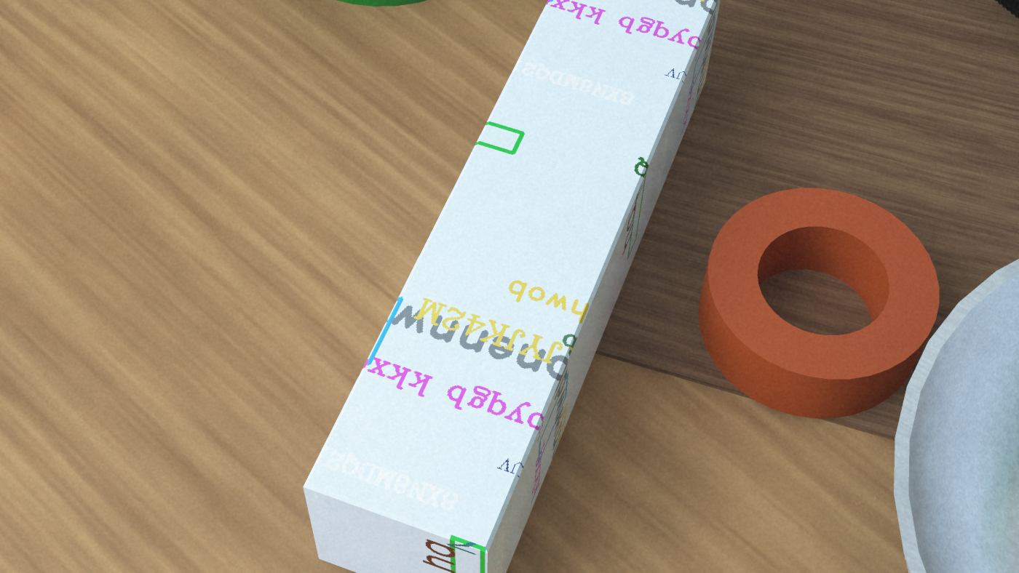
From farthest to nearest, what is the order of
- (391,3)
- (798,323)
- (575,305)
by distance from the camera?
(391,3) > (798,323) > (575,305)

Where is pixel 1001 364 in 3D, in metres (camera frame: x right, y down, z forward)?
(0.113, 0.018, 0.346)

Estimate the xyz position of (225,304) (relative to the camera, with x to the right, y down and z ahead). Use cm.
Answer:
(-7.2, 0.5, 38.3)

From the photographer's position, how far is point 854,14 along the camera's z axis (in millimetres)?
441

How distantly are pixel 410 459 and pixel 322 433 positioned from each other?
5.4 centimetres

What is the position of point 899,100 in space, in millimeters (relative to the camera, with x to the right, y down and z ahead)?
(110, -52, 423)

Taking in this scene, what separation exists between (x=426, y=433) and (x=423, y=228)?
0.092 m

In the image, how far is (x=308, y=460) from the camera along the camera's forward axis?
0.359 m

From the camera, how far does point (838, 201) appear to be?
1.242 feet

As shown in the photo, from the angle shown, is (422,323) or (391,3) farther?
(391,3)

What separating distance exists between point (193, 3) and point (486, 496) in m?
0.202

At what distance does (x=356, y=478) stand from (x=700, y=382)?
100mm

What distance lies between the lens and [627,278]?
0.387 metres

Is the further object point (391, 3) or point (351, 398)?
point (391, 3)

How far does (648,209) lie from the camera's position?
0.388m

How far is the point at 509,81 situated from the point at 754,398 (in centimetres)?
9.9

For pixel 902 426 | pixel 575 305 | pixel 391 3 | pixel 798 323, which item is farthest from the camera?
pixel 391 3

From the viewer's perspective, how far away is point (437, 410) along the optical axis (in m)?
0.321

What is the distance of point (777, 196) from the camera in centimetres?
37.9

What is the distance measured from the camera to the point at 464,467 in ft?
1.029

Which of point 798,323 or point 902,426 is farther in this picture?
point 798,323

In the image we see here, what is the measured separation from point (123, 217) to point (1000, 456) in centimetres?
22.9

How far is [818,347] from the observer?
355 millimetres
